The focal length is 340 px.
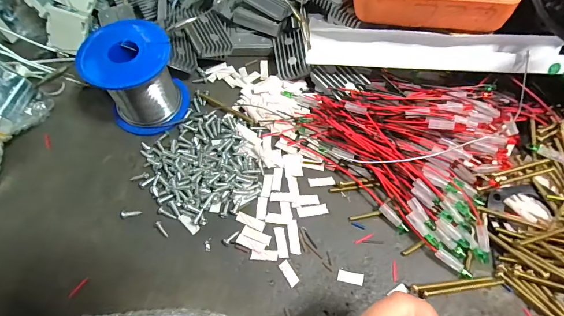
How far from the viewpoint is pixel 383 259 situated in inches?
9.47

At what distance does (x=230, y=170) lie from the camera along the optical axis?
0.864ft

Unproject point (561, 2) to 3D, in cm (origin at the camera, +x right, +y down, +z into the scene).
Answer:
(27.2, -15.2, 32.6)

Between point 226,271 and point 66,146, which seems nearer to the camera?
point 226,271

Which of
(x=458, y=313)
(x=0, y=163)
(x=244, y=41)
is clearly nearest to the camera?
(x=458, y=313)

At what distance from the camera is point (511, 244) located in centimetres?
23.9

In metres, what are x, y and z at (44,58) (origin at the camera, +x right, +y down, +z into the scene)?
(-0.224, -0.094, 0.316)

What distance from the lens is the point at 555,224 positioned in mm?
238

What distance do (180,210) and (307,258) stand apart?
100 mm

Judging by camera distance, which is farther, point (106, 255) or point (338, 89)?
point (338, 89)

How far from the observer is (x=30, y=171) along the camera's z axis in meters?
0.258

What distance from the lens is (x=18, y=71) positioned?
11.01 inches

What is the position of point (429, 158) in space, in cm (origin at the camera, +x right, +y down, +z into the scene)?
(11.6, 0.1, 26.5)

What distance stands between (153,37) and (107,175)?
0.379 ft

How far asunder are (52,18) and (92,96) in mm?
78

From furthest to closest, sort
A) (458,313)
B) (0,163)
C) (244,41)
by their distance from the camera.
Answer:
(244,41)
(0,163)
(458,313)

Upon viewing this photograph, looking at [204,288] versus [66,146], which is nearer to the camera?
[204,288]

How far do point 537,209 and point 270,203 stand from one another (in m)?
0.201

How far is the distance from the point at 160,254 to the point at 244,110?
0.135 m

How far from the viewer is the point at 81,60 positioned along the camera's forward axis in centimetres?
24.1

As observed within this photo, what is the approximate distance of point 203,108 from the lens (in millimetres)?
299

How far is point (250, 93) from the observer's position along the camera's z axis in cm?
30.2

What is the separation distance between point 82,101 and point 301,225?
0.734 feet
